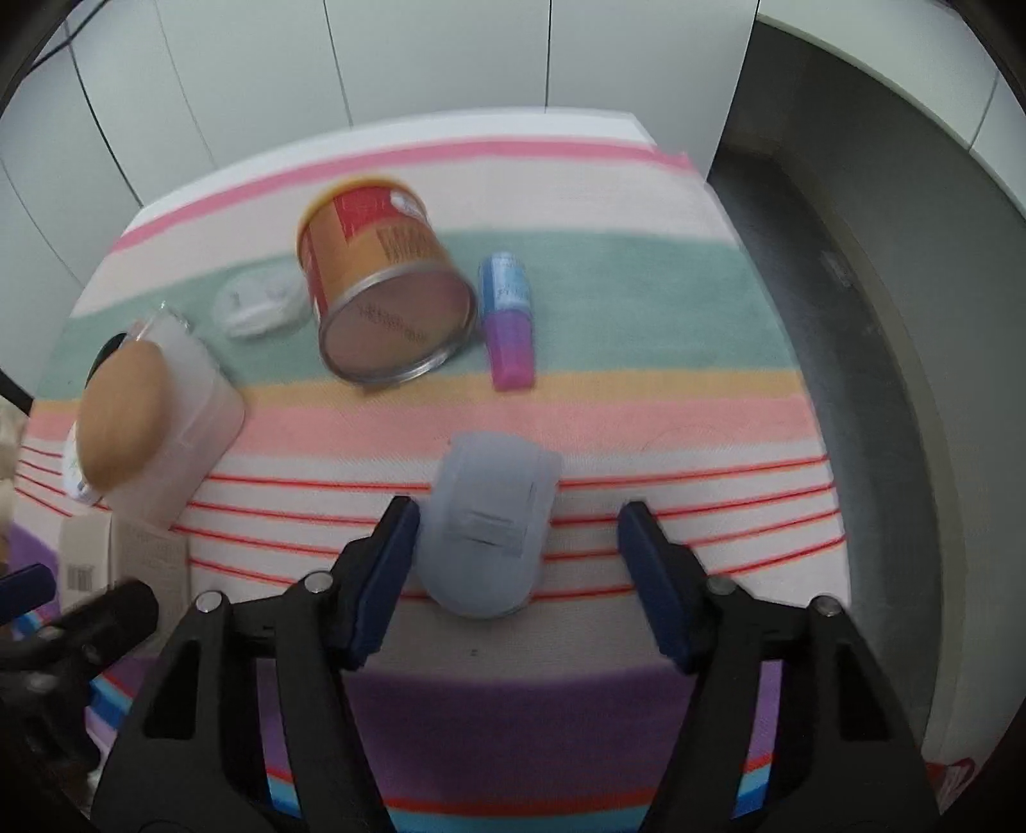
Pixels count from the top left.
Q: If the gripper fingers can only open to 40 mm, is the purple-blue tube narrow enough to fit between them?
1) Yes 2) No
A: 1) Yes
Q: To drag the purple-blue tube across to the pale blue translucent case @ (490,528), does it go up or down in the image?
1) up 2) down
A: 2) down
